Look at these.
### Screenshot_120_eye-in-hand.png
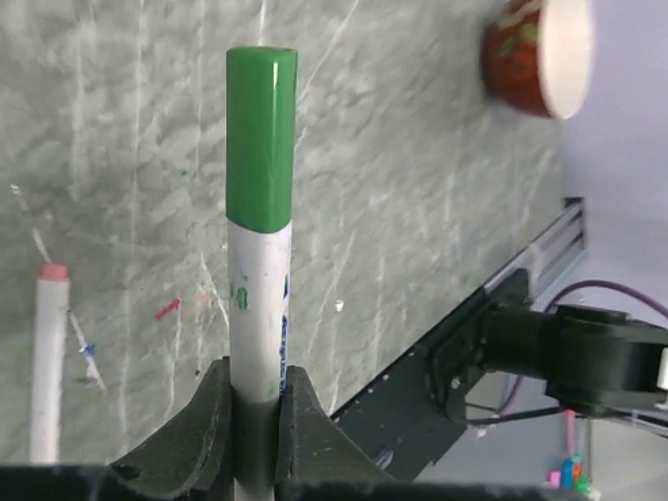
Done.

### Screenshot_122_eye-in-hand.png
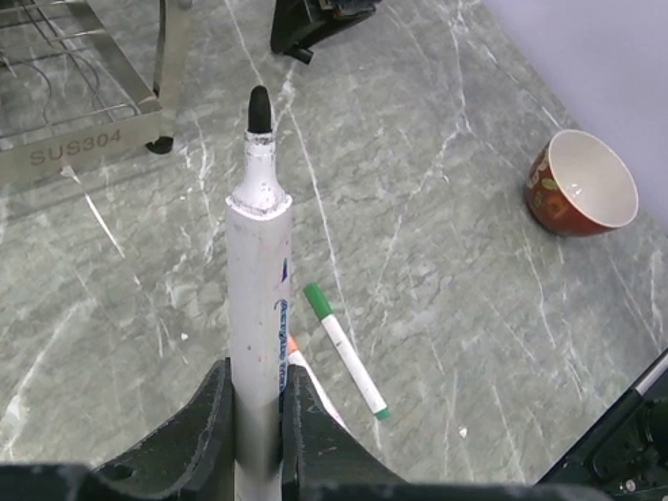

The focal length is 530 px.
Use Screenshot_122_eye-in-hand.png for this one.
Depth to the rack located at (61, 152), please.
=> Measured from the camera, the rack located at (61, 152) is 35.8 centimetres away.
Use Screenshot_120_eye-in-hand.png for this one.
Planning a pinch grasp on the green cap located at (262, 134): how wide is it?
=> A grasp on the green cap located at (262, 134) requires a jaw opening of about 1.1 centimetres.
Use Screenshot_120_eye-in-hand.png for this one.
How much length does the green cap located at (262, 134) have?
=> The longest side of the green cap located at (262, 134) is approximately 3.0 centimetres.
